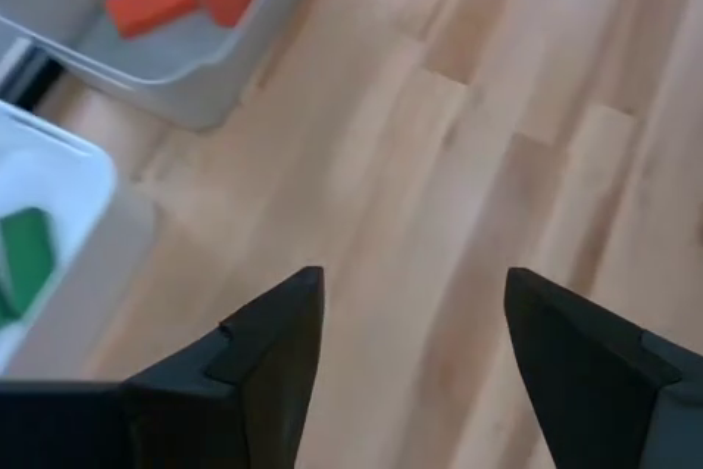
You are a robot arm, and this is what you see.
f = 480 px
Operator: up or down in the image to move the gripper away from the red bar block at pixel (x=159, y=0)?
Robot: down
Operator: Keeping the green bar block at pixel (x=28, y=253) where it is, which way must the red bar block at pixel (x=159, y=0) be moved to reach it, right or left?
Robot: left
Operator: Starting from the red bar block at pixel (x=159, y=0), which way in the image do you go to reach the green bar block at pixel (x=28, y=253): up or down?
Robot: down
